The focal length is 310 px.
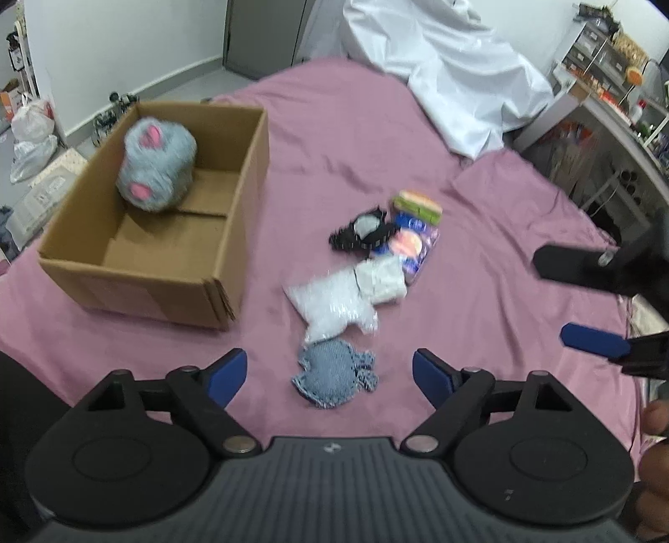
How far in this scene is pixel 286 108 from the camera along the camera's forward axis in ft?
1.384

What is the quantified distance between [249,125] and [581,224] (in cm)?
62.3

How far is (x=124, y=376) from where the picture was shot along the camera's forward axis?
0.081m

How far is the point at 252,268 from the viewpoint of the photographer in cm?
28.6

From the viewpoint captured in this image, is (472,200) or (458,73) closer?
(472,200)

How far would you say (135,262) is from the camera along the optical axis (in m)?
0.259

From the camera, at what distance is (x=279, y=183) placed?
34.4cm

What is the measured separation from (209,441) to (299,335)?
20.4cm

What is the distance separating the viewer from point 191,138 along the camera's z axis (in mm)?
264

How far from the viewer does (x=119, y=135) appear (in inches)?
9.07

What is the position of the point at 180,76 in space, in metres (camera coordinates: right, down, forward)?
(-0.711, -0.957, 1.113)

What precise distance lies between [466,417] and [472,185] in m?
0.426

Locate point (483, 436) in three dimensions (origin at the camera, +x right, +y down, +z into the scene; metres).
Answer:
(0.035, 0.036, 0.058)

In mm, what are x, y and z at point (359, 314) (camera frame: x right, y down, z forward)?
(23, 30, 259)

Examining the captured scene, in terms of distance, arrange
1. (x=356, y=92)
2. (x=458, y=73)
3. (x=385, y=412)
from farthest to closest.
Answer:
(x=458, y=73) → (x=356, y=92) → (x=385, y=412)

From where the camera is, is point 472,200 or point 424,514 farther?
point 472,200

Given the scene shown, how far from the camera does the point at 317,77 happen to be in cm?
49.5

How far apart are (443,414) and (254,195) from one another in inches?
9.41

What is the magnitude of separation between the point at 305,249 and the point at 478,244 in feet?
0.700

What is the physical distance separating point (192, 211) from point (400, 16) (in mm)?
686

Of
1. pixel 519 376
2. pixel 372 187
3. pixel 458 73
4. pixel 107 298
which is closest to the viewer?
pixel 107 298

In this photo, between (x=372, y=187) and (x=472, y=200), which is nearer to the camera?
(x=372, y=187)

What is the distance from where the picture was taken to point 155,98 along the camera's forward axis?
1.069 metres
